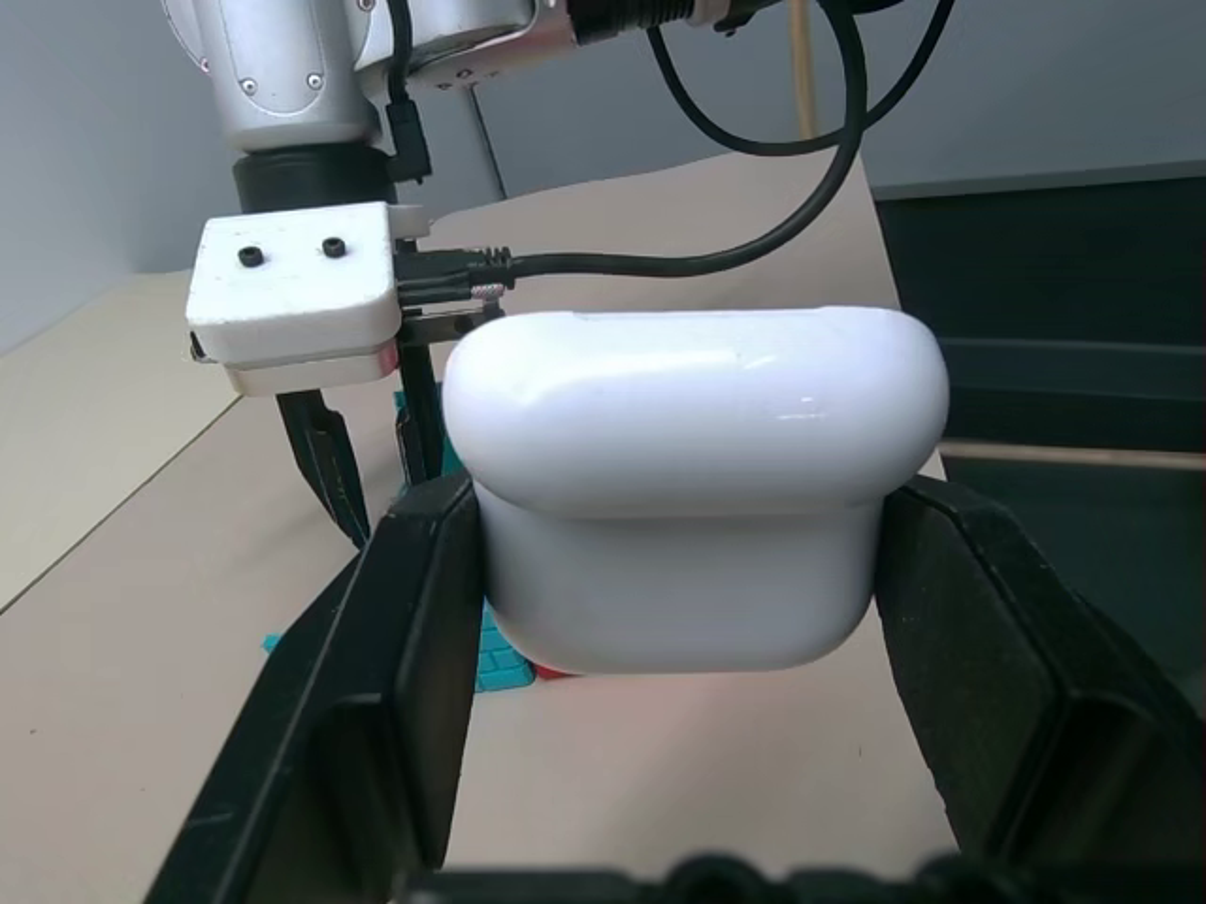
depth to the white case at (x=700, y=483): 7.5 cm
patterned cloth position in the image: not in frame
